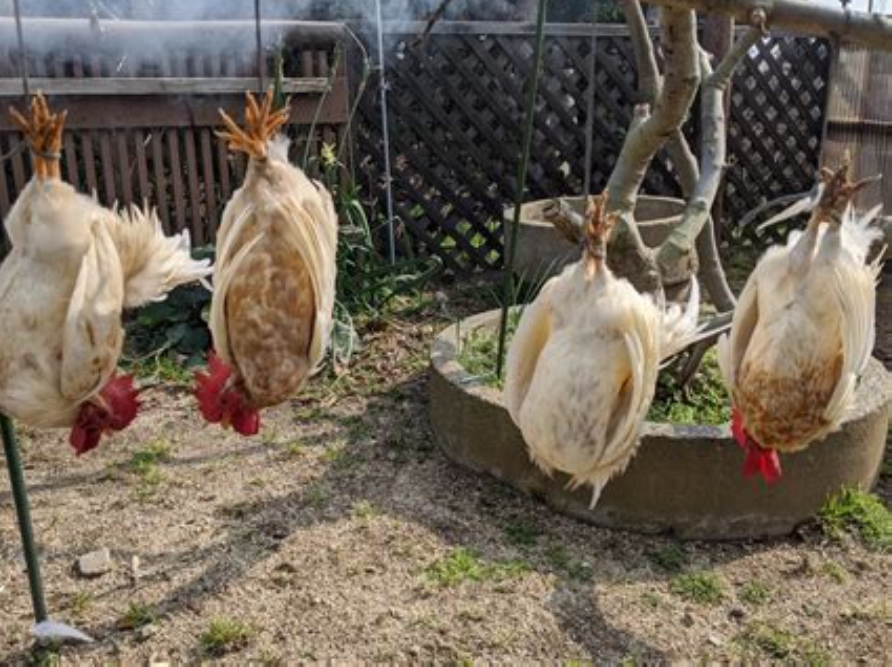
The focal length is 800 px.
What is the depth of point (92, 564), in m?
2.344
